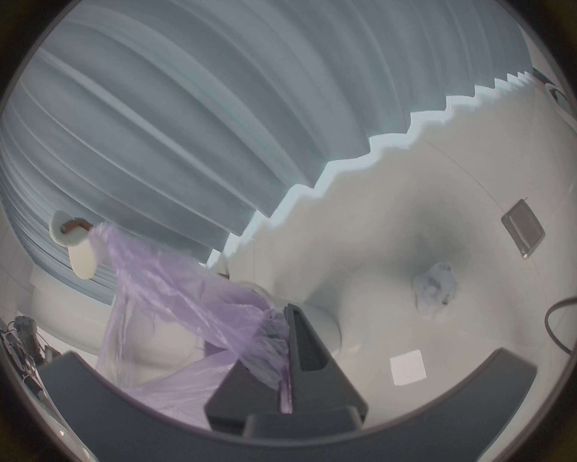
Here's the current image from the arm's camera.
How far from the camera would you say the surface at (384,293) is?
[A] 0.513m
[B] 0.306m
[B] 0.306m
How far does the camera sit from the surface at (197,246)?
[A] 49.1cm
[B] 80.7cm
[B] 80.7cm
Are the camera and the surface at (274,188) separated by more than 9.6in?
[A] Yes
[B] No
[A] Yes
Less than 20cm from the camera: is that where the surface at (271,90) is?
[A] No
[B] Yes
[A] No
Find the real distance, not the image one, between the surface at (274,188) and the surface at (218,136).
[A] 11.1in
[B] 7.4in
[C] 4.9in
[A] 11.1in
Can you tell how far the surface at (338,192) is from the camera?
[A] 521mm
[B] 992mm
[A] 521mm
